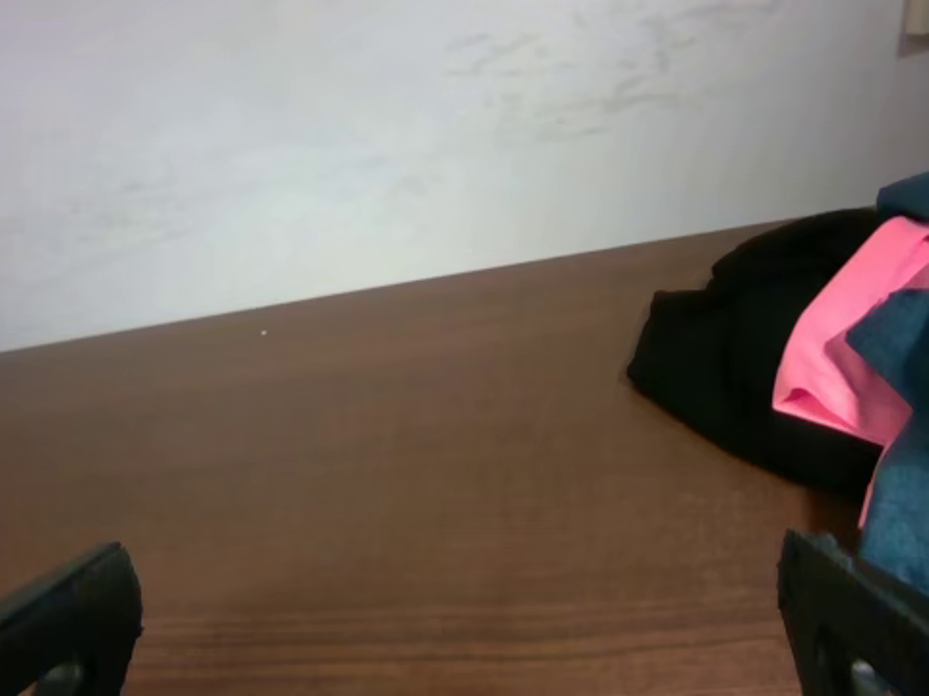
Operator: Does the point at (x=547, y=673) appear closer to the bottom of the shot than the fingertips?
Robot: Yes
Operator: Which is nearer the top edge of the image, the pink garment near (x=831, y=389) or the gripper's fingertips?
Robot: The pink garment near (x=831, y=389)
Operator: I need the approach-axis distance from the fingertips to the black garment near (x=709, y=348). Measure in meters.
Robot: About 0.267 meters
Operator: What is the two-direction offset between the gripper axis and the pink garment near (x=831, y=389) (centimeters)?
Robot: Right by 18.6 centimeters, then down by 7.0 centimeters
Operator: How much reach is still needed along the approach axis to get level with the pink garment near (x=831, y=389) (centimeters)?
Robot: About 18.9 centimeters
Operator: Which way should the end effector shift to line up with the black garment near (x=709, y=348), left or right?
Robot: Right
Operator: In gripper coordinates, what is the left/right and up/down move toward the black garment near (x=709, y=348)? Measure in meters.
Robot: Right by 0.160 meters, then down by 0.085 meters
